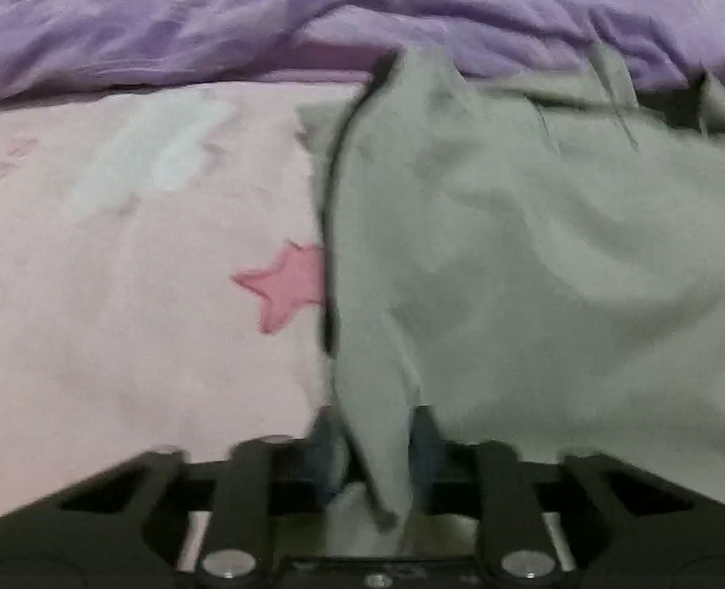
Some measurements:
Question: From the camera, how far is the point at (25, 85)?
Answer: 32.9 centimetres.

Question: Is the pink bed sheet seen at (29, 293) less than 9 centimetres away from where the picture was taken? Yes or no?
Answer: No.

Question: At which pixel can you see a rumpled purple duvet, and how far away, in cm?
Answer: (234, 0), 36.7 centimetres

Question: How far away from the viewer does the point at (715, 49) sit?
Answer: 38.2 centimetres.

